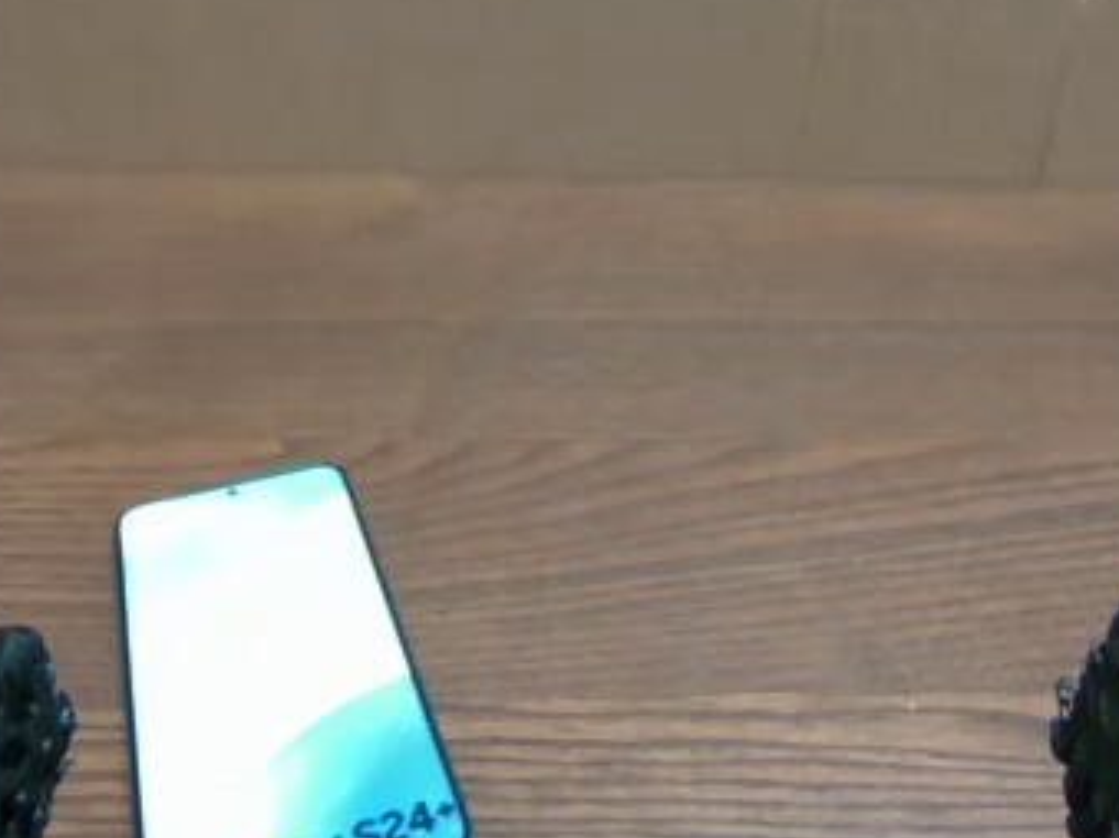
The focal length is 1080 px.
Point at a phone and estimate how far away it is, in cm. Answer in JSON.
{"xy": [302, 806], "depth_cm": 25.8}
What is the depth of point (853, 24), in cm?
58.6
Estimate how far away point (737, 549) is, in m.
0.35
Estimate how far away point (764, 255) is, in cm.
53.9
